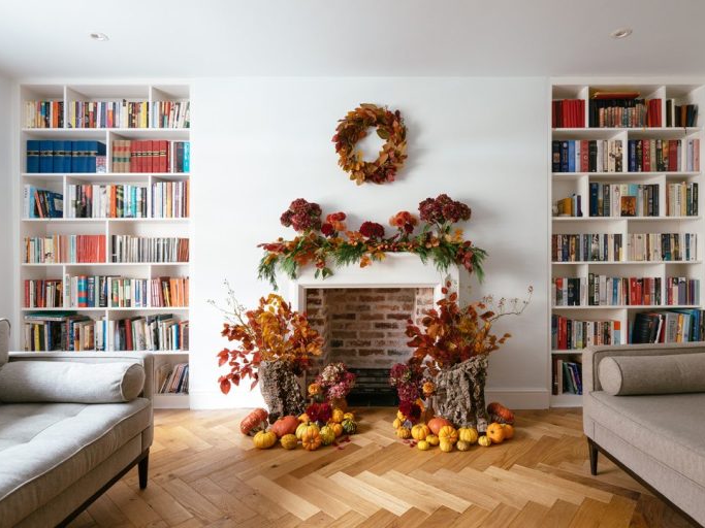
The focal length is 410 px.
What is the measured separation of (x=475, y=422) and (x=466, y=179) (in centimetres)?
169

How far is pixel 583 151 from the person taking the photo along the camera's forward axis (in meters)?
3.04

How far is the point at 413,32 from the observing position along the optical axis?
2.43 m

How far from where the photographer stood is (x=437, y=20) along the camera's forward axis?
2307mm

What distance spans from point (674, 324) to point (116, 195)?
4.27 meters

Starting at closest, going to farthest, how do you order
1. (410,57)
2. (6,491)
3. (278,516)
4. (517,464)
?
(6,491) → (278,516) → (517,464) → (410,57)

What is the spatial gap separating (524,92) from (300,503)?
3034 mm

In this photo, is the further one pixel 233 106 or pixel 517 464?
pixel 233 106

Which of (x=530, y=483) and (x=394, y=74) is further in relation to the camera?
(x=394, y=74)

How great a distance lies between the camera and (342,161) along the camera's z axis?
2.98 m

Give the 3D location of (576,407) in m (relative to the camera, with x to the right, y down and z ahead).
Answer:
(1.67, 1.07, 3.04)

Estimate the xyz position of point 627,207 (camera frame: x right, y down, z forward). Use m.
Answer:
(2.05, -0.42, 3.02)

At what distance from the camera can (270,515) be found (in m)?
1.78

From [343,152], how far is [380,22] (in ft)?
2.91

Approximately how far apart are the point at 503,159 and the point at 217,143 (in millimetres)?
2129

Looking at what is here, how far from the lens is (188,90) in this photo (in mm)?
3164

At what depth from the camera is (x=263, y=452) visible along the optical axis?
94.4 inches

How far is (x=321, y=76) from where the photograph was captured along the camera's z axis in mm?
3046

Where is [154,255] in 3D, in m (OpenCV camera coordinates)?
(-1.48, -0.07, 3.12)

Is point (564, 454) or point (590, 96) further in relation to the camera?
point (590, 96)

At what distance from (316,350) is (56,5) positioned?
7.84ft

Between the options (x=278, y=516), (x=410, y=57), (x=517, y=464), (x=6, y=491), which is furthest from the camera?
(x=410, y=57)

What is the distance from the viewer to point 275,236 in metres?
3.08
